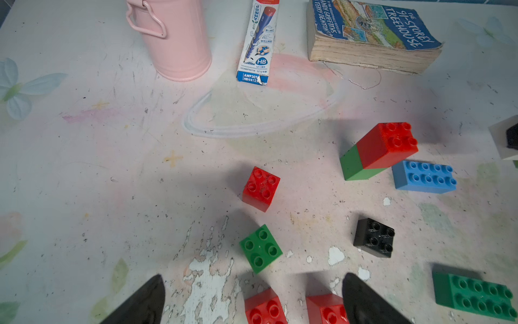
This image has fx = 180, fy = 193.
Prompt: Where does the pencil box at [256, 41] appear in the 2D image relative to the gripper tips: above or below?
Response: Above

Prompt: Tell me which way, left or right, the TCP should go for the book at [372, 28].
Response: Right

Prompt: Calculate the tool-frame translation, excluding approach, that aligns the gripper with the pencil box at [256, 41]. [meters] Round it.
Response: Right by 0.01 meters, up by 0.13 meters

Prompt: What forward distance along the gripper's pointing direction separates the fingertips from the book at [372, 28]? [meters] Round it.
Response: 0.31 meters

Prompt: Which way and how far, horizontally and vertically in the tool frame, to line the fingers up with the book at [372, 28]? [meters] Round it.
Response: Right by 0.20 meters, up by 0.15 meters

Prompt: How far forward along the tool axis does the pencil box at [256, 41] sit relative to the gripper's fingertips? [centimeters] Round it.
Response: 30 centimeters

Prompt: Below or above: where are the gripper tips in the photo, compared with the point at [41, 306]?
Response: Above

